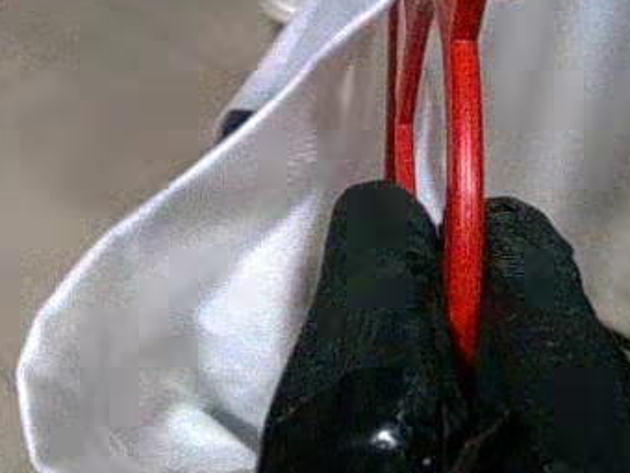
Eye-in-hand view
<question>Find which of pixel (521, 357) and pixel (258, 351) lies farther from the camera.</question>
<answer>pixel (258, 351)</answer>
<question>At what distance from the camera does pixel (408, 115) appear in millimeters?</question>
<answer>~122 mm</answer>
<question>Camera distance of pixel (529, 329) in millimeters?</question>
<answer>~66 mm</answer>
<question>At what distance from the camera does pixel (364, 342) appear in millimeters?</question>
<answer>~65 mm</answer>
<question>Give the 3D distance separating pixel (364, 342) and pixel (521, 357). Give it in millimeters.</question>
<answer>~13 mm</answer>
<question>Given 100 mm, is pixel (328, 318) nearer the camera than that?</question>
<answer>yep</answer>
